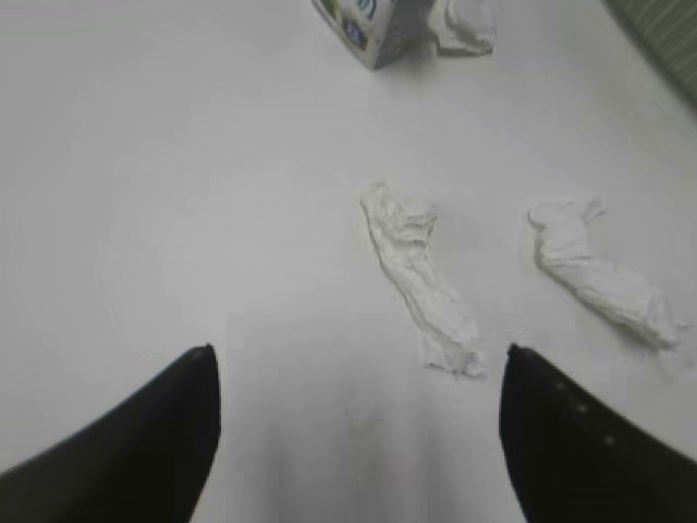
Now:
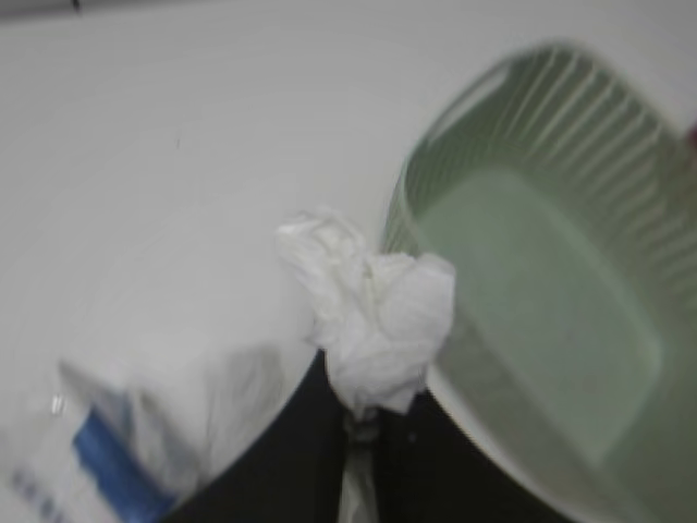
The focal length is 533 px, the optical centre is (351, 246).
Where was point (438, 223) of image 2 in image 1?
out of view
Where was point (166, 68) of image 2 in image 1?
out of view
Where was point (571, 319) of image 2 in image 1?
out of view
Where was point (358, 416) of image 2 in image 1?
on the gripper
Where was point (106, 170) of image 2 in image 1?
out of view
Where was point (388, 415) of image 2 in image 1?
on the gripper
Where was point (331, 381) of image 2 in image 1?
on the gripper
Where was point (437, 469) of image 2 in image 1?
on the gripper
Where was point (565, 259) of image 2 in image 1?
out of view
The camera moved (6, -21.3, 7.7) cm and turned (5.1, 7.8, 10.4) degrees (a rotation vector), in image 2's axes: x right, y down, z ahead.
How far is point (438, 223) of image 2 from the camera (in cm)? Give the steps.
In image 1: out of view, so can't triangulate
Depth ~ 36.0 cm
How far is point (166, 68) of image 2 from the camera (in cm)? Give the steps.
In image 1: out of view, so can't triangulate
Depth ~ 36.0 cm
